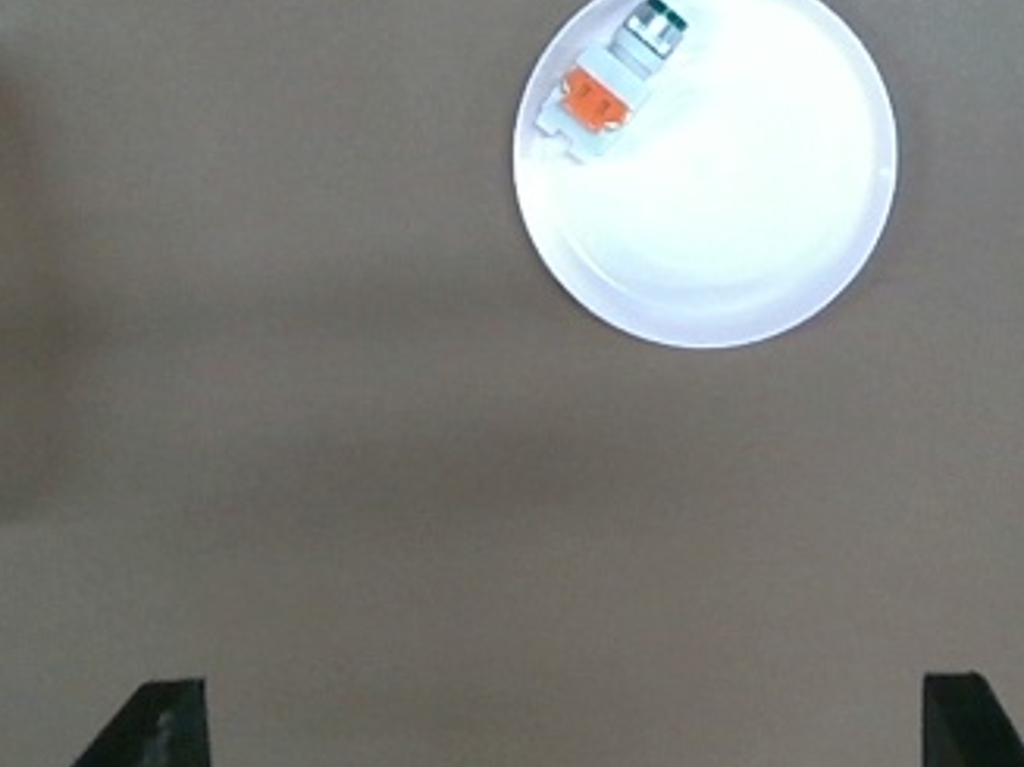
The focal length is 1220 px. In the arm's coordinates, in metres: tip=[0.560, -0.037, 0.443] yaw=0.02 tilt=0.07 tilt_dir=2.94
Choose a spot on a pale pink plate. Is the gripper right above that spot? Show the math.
Pale pink plate: pixel (749, 242)
Spot straight below the gripper: (676, 288)
Offset right in the image ≈ 0.036 m
Offset up in the image ≈ 0.023 m
Image right, in the arm's axes = (cos(yaw), sin(yaw)) = (cos(0.02), sin(0.02)) = (1.000, 0.020)
Image up, in the arm's axes = (-sin(yaw), cos(yaw)) = (-0.020, 1.000)
Move = offset right × image right + offset up × image up = 0.036 × (1.000, 0.020) + 0.023 × (-0.020, 1.000) = (0.036, 0.024) m
Target = tip + move = (0.560, -0.037) + (0.036, 0.024) = (0.596, -0.013) m
Distance to move = √(0.036² + 0.024²) = 0.043 m
Lined up (within 0.02 m)? 0.043 ≥ 0.02, so no
